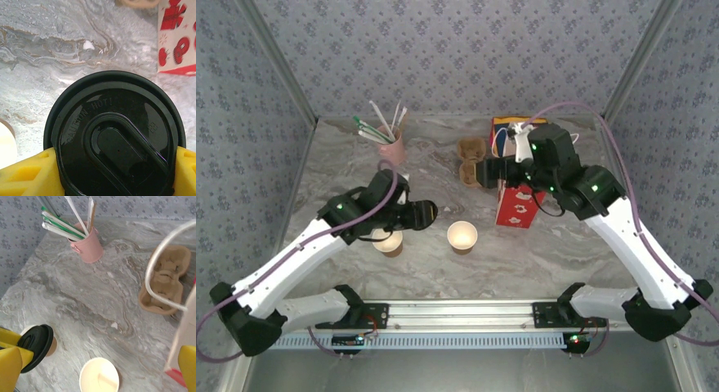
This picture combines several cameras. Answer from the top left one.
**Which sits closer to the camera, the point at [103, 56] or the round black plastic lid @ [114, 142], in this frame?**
The round black plastic lid @ [114, 142] is nearer the lens.

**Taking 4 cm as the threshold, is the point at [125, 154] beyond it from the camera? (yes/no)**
Yes

